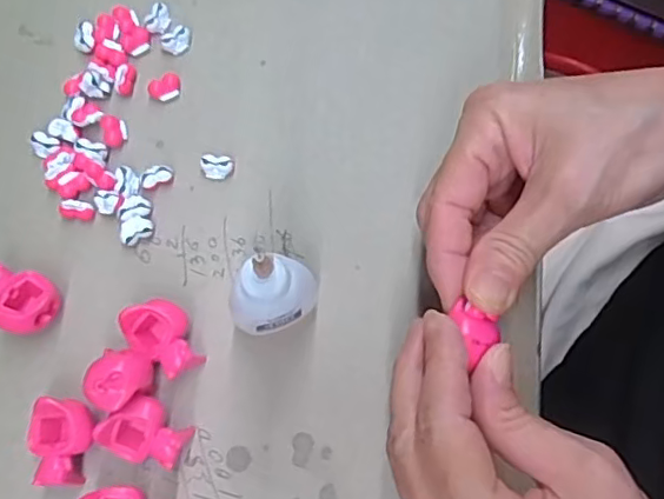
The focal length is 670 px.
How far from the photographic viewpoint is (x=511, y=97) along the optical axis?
239 mm

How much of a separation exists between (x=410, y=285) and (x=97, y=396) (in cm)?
13.5

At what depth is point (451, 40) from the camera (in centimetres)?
32.0

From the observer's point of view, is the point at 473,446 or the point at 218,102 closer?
the point at 473,446

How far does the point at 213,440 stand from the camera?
27.8 cm

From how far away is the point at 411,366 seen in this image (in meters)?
0.235

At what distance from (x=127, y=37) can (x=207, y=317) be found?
13.6 cm

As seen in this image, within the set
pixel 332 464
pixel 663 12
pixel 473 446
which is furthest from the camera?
pixel 663 12

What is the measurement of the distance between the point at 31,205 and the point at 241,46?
122 mm

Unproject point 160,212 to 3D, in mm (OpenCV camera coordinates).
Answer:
(-76, -16, 298)

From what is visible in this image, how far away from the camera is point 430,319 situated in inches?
9.08

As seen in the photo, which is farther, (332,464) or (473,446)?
(332,464)

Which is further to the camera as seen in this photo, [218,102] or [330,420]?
[218,102]

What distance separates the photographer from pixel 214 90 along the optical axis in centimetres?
31.4

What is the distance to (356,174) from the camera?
0.303 meters

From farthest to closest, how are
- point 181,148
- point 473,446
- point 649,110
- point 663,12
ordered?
point 663,12 > point 181,148 > point 649,110 > point 473,446

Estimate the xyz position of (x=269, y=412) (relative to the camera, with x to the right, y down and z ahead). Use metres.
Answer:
(-0.026, 0.068, 0.281)

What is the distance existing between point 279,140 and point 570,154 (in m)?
0.133

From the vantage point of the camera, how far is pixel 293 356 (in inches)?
11.31

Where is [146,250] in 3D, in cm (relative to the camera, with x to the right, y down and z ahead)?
(-8.1, 0.0, 29.5)

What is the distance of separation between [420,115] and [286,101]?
6.3 centimetres

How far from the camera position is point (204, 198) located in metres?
0.301

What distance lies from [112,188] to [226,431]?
0.116 m
